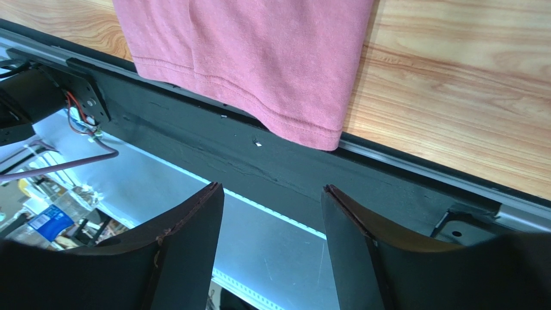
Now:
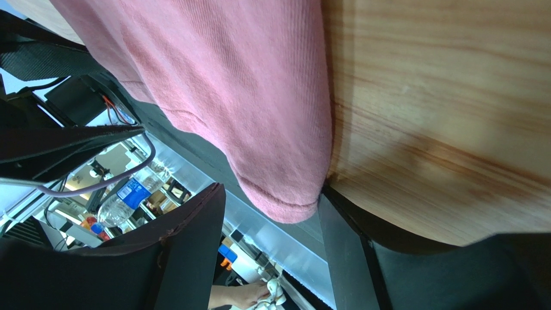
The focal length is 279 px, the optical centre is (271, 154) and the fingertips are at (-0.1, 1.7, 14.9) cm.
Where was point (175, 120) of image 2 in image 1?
[203, 86]
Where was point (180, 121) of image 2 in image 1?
[208, 86]
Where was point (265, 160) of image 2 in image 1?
[304, 94]
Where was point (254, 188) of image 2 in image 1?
[291, 120]
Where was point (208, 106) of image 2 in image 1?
[263, 58]
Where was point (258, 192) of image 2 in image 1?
[295, 122]
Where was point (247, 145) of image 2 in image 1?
[291, 85]
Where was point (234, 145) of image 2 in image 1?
[280, 86]
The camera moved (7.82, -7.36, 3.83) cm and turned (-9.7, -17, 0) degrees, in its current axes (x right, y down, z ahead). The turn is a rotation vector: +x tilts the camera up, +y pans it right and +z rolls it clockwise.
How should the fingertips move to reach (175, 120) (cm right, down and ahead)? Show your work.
Same point in image 1: (203, 86)
Lens distortion: small
Corrected for the turn = (203, 86) rotated by (9.7, 17, 0) degrees = (286, 36)
Parallax in x = 286 - 175 = 111 px
Pixels from centre = 286 - 271 = 15 px
Depth = (focal length * move right - pixels from centre * move ahead) / parallax = (279 * 7.82 - 15 * 3.83) / 111 = (2181.78 - 57.45) / 111 = 2124.33 / 111 = 19.1 cm
Right of the camera = (x - centre x) * depth / focal length = (175 - 271) * 19.1 / 279 = -6.6 cm
Down from the camera = (y - centre y) * depth / focal length = (120 - 154) * 19.1 / 279 = -2.3 cm
From the fingertips = (right, down, depth) - fingertips = (-6.6, -2.3, 19.1) - (-0.1, 1.7, 14.9) = (-6.5, -4.0, 4.2) cm
Is that point where the fingertips would close? no
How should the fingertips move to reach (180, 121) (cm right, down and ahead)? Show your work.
Same point in image 1: (208, 86)
Lens distortion: small
Corrected for the turn = (208, 86) rotated by (9.7, 17, 0) degrees = (291, 35)
Parallax in x = 291 - 180 = 111 px
Pixels from centre = 291 - 271 = 20 px
Depth = (focal length * move right - pixels from centre * move ahead) / parallax = (279 * 7.82 - 20 * 3.83) / 111 = (2181.78 - 76.6) / 111 = 2105.18 / 111 = 19.0 cm
Right of the camera = (x - centre x) * depth / focal length = (180 - 271) * 19.0 / 279 = -6.2 cm
Down from the camera = (y - centre y) * depth / focal length = (121 - 154) * 19.0 / 279 = -2.2 cm
From the fingertips = (right, down, depth) - fingertips = (-6.2, -2.2, 19.0) - (-0.1, 1.7, 14.9) = (-6.1, -3.9, 4.1) cm
Is that point where the fingertips would close? no
